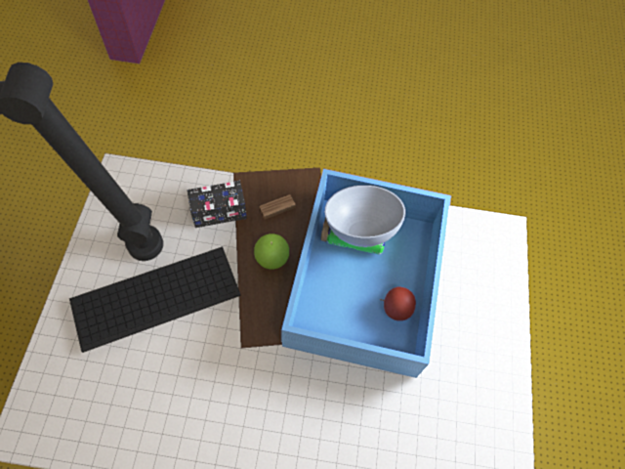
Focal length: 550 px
- What depth does the camera see the block at 277,206 at? Use a full sentence.
- The block at 277,206 appears at a camera distance of 4.5 ft.
- the depth at the box at 217,203? Use a full sentence.
- The camera sees the box at 217,203 at a depth of 4.2 ft.
- I need the actual distance from the bowl at 364,215 to point 66,184, not the on-screen one. Use a full sentence.
- In the real scene, the bowl at 364,215 and point 66,184 are separated by 5.3 ft, point to point.
- please estimate depth for the keyboard at 152,298
Use a full sentence.
- Relative to the camera, the keyboard at 152,298 sits at a depth of 4.1 ft.
- distance from camera to the bowl at 364,215? Tell me briefly.
- The depth of the bowl at 364,215 is 4.3 ft.
- I'd like to know which is nearer the camera: point 401,172 or point 212,448. Use a full sentence.
- From the camera's viewpoint, the closer of point 401,172 and point 212,448 is point 212,448.
- Which is the more faraway one, point 66,184 or point 150,410? Use a full sentence.
- Depth comparison of point 66,184 and point 150,410: the farther is point 66,184.
